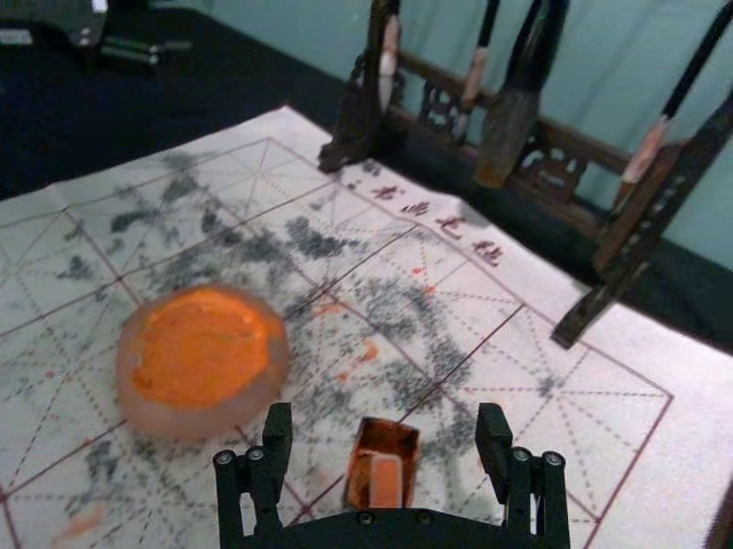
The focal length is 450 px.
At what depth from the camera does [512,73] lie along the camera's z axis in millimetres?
263

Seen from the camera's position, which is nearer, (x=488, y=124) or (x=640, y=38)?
(x=488, y=124)

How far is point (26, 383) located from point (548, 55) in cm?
34.2

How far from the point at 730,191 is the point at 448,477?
0.30m

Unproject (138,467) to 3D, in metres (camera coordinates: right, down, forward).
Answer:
(-0.110, 0.094, 0.218)

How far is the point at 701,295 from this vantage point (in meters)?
0.33

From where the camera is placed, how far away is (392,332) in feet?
0.92

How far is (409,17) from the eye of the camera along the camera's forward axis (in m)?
0.47

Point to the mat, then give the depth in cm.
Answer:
[573,394], 26.2 cm

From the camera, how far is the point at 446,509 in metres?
0.21

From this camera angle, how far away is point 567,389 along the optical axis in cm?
26.4

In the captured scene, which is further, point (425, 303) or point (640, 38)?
point (640, 38)

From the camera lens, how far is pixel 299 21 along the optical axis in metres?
0.58

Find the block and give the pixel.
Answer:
(387, 480)

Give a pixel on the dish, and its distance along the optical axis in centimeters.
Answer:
(173, 427), 22.0 centimeters

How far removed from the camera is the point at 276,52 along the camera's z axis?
62.4 cm

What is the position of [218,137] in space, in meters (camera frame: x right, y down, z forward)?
(-0.145, -0.136, 0.447)

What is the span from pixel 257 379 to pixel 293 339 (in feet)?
0.15

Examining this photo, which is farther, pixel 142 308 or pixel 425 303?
pixel 425 303

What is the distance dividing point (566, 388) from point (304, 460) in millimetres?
157
